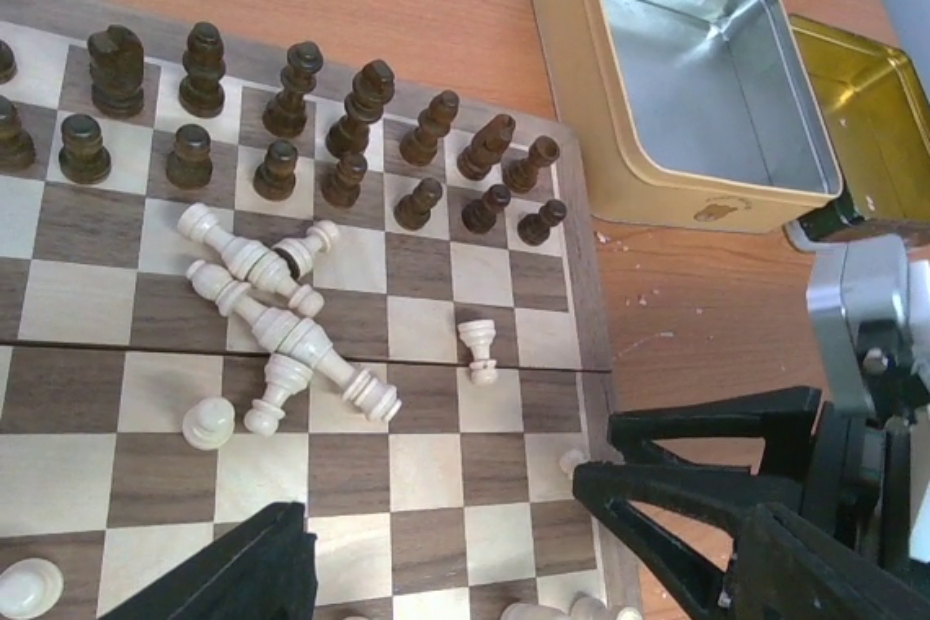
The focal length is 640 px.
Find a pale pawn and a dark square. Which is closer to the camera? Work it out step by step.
Pale pawn: at (248, 260), depth ~ 22.9 cm
Dark square: at (62, 390), depth ~ 20.2 cm
Comparison: 20.2 < 22.9
Closer to the camera: dark square
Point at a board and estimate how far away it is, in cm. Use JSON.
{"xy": [444, 513], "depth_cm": 25.1}
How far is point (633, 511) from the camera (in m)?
0.228
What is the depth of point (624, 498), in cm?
22.1
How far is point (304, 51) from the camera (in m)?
0.233
